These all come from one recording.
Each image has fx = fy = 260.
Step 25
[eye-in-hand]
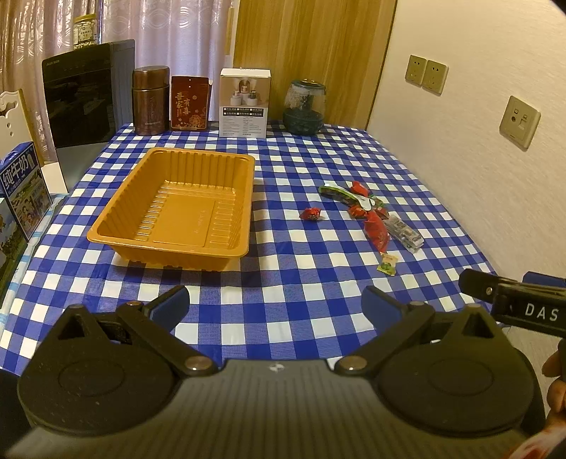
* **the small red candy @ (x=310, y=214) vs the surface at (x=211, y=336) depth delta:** 176 millimeters.
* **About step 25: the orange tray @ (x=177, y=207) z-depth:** 452 millimeters.
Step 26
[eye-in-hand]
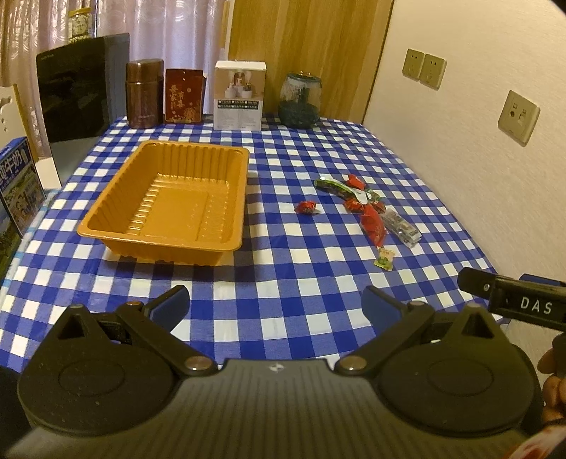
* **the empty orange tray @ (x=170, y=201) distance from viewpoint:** 436 millimeters.
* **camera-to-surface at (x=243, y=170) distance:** 427 millimeters.
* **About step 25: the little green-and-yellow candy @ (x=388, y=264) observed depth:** 389 millimeters.
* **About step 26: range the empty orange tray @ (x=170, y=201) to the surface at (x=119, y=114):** 712 millimeters.
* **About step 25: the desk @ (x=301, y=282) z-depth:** 358 millimeters.
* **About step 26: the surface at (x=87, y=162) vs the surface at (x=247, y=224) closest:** The surface at (x=247, y=224).
